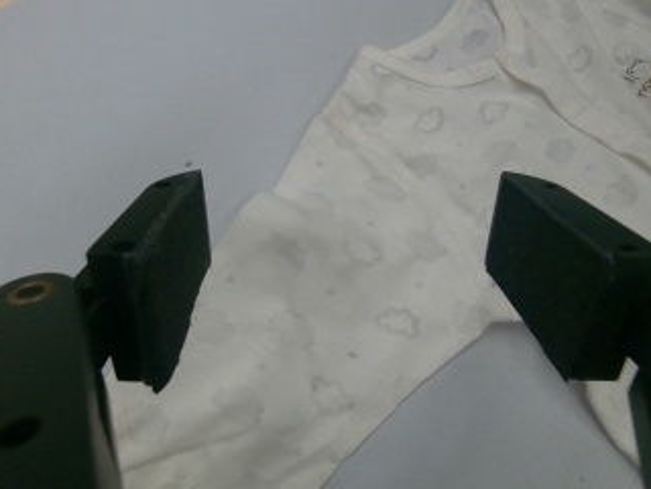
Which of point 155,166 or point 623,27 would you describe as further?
point 623,27

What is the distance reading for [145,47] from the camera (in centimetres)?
25.0

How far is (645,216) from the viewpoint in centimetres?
22.2

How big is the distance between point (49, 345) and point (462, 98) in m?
0.238

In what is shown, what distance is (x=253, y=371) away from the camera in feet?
0.585

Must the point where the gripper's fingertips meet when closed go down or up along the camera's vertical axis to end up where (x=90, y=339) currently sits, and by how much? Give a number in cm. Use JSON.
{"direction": "down", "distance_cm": 1.9}

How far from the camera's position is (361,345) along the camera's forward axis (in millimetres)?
187

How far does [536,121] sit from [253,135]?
15.5 centimetres

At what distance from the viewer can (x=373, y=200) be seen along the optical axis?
0.217 meters

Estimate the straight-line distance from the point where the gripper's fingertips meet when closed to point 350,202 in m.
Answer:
0.110

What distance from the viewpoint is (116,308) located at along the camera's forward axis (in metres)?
0.077

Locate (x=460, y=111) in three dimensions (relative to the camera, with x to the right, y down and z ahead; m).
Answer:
(0.074, -0.073, 0.243)

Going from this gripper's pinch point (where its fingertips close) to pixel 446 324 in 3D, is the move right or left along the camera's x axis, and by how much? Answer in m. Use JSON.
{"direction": "right", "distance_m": 0.049}

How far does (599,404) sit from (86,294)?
195 mm

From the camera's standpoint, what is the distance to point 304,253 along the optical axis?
20.1cm

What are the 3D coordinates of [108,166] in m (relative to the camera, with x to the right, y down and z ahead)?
(-0.107, -0.039, 0.215)

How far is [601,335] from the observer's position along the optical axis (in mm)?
82

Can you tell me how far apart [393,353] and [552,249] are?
107 mm

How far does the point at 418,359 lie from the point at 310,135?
0.123 meters

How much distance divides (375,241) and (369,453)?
91 mm

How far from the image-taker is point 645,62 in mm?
272

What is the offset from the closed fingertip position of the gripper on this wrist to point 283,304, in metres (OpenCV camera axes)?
(-0.022, 0.031, 0.084)

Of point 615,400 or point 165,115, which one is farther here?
point 165,115

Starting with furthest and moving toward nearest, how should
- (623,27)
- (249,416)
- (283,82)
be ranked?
(623,27)
(283,82)
(249,416)

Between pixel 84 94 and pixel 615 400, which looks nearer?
pixel 615 400

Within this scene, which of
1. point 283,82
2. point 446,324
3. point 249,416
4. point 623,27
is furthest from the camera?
point 623,27

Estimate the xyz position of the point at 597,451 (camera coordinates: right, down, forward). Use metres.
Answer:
(0.109, 0.083, 0.177)
